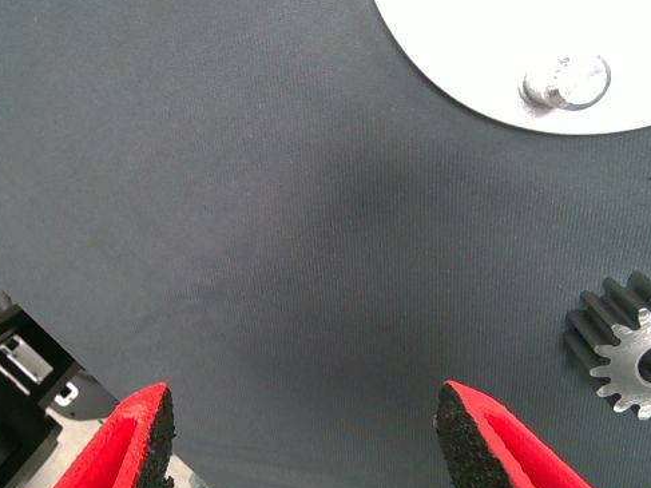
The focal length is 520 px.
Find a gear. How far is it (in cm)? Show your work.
Location: (627, 334)
Edges: (624, 288), (624, 409)
Span in the image = 409 − 288 = 121 px
True span ≈ 3.9 cm
Distance from the camera = focal length × true span ÷ span in the image = 520 × 3.9 ÷ 121 = 16.8 cm
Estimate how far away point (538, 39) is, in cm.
14.4
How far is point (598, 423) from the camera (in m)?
0.19
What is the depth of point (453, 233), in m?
0.18
